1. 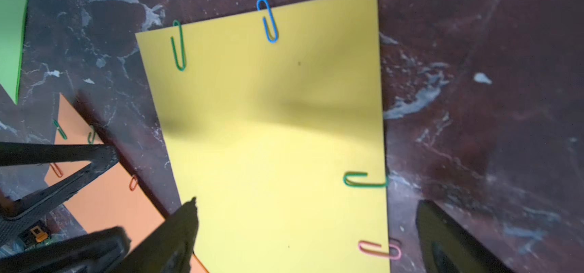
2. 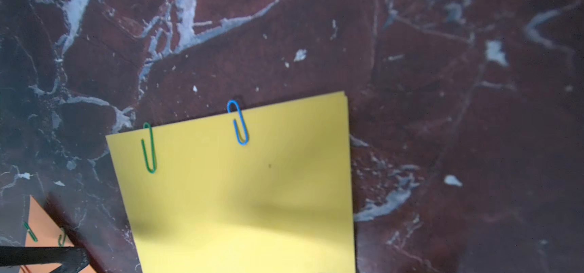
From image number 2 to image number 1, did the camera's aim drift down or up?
down
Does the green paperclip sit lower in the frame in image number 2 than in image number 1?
yes
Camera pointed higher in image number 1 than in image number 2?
no
